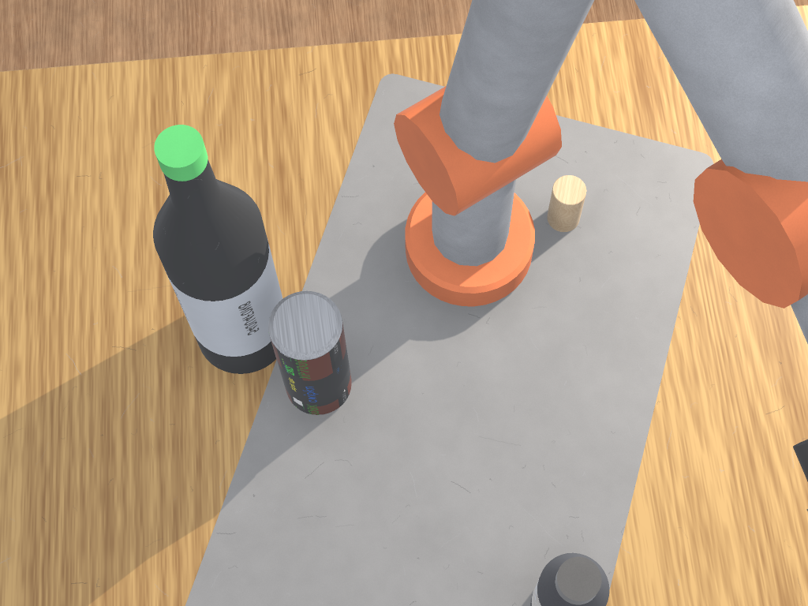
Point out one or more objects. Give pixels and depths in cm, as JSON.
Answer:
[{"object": "bottle", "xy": [215, 256], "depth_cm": 85.6}]

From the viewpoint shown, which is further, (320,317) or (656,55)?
(656,55)

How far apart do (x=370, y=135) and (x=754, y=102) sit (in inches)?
22.54

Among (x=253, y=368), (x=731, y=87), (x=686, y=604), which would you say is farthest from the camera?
(x=253, y=368)

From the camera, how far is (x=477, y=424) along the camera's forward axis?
102.1cm

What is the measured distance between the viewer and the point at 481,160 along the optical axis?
34.22 inches

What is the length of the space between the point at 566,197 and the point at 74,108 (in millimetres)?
445

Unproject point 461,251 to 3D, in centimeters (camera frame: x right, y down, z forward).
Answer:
(4.5, -4.1, 101.4)

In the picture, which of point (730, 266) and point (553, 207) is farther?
point (553, 207)

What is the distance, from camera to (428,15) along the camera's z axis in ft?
7.27

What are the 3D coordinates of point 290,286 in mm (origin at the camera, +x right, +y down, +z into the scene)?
(-94, -13, 1071)

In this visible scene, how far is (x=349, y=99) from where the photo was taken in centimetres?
114.1

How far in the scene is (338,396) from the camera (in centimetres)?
100.2

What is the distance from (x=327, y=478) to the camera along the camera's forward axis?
1.01 m

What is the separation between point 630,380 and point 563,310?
0.08 meters

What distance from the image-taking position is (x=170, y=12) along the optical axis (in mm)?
2225

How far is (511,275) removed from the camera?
1.03m

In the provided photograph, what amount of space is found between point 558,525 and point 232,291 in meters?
0.31
